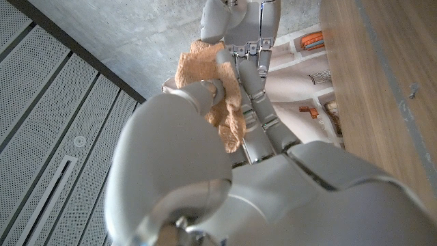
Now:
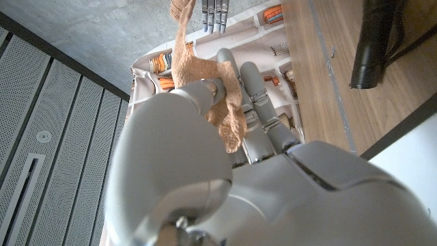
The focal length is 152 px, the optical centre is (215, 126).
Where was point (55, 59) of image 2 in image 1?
[101, 74]
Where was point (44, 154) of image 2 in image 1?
[77, 157]
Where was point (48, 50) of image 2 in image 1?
[97, 66]
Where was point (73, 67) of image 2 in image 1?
[114, 81]
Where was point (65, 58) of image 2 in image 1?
[110, 73]
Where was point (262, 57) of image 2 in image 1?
[298, 84]
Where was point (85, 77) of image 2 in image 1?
[122, 91]
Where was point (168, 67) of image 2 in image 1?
hidden
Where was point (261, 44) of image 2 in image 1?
[298, 71]
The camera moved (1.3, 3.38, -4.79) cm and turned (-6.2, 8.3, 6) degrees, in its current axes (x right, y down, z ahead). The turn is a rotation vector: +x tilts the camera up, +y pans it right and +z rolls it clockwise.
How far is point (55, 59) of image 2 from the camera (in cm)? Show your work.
Match in image 1: (101, 74)
Lens distortion: small, but non-square pixels can throw off triangulation
Depth ≈ 111.0 cm
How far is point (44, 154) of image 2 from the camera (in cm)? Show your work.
Match in image 1: (77, 157)
Lens distortion: small
Without the rotation = (77, 157) rotated by (6.2, -8.3, -6) degrees = (39, 161)
Disparity in y = 161 - 154 = 7 px, too small to triangulate
Depth ≈ 101.0 cm
